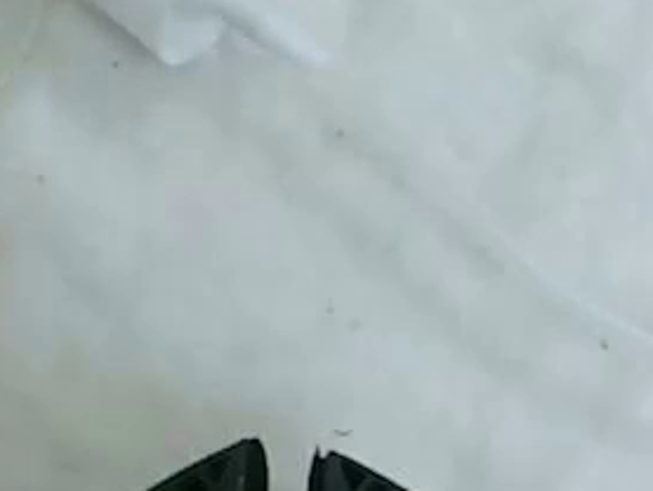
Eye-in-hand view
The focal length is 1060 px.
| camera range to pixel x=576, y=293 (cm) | 14.4 |
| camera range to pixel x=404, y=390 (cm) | 14.2 |
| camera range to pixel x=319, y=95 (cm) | 15.1 |
